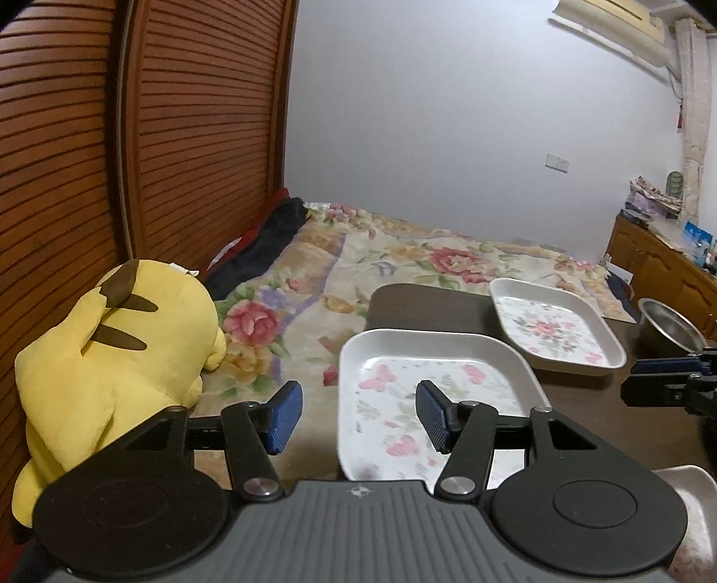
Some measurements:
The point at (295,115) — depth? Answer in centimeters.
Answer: It's 178.7 centimeters away.
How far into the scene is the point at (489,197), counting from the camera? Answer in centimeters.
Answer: I'd say 190.8 centimeters.
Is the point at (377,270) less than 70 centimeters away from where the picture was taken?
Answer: no
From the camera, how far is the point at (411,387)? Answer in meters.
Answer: Close to 0.234 meters.
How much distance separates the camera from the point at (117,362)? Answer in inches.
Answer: 13.5 inches or so.
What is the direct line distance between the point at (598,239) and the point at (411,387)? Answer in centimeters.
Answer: Looks like 239.6 centimeters.
